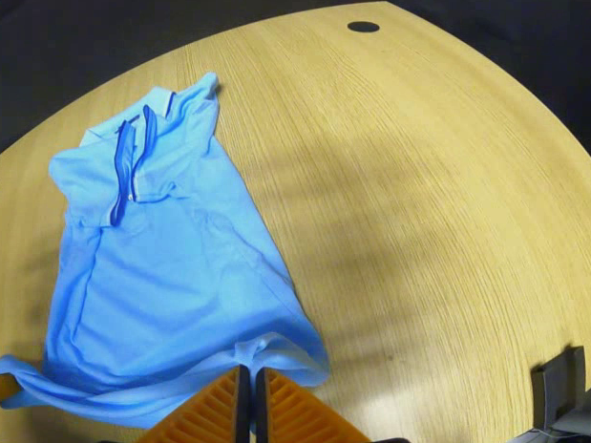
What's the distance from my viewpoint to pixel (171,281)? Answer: Around 235 millimeters.
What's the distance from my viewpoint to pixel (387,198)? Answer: Around 256 millimeters.
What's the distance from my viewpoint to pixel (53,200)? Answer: Around 330 millimeters.
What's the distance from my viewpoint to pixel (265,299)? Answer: Around 218 millimeters.
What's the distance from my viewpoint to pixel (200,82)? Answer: Around 339 millimeters.
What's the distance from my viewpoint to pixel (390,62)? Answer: Around 351 millimeters.
